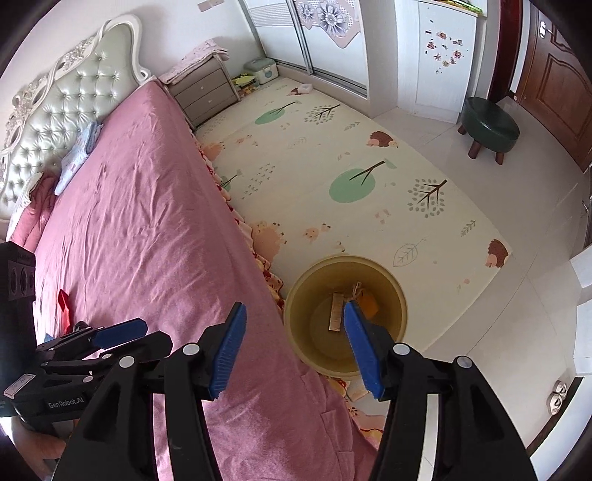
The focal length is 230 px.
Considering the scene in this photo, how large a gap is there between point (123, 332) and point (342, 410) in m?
0.376

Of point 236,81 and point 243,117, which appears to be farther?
point 236,81

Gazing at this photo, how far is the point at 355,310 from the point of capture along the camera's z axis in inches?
4.29

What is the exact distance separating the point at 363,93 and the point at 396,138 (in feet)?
1.058

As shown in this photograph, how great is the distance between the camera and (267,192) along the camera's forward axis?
3.330ft

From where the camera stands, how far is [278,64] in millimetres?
1404

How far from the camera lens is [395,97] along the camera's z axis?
1008 millimetres

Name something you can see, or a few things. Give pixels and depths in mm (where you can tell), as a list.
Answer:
- nightstand (205,92): 1254 mm
- green stool (489,128)
- patterned play mat (333,155): 1012 mm
- pink bed (130,207): 446 mm

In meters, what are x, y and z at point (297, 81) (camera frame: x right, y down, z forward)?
(0.024, -1.271, 1.392)

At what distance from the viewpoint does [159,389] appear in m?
0.062

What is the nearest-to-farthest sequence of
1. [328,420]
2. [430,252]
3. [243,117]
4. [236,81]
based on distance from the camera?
1. [328,420]
2. [430,252]
3. [243,117]
4. [236,81]

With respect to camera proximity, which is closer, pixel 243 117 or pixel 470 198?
pixel 470 198

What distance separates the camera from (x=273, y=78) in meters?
1.507

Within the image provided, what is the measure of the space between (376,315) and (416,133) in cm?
96.1

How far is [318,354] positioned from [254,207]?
67.4 centimetres

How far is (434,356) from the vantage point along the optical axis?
613 millimetres

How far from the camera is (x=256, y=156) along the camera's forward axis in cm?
113.1

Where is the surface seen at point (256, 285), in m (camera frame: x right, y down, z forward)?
(-0.075, 0.071, 0.438)
